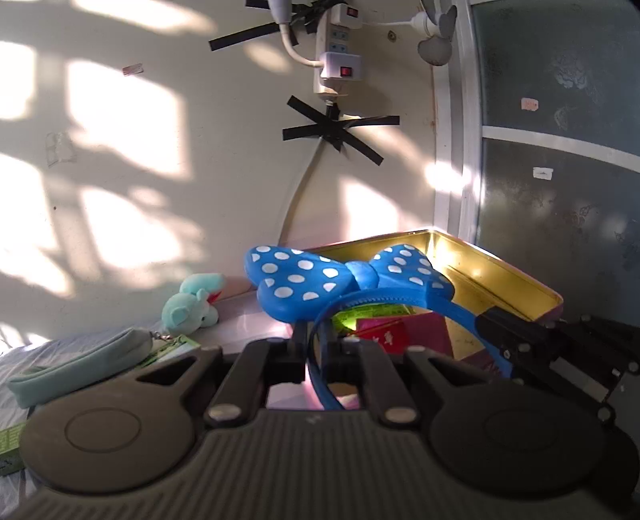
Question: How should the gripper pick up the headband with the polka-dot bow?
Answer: Grip the band gently, without crushing the bow.

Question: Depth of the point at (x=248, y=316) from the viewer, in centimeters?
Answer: ~43.1 cm

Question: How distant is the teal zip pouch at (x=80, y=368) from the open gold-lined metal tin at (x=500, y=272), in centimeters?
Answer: ~55.2 cm

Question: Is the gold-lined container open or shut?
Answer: The gold-lined container is open.

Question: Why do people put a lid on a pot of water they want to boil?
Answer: A lid keeps heat in, so the water boils sooner.

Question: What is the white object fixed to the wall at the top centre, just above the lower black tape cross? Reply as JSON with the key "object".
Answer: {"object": "power strip"}

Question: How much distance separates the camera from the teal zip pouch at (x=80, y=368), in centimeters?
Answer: ~23.7 cm

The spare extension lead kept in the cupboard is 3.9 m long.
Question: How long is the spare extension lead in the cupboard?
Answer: The spare extension lead is 3.9 m long.

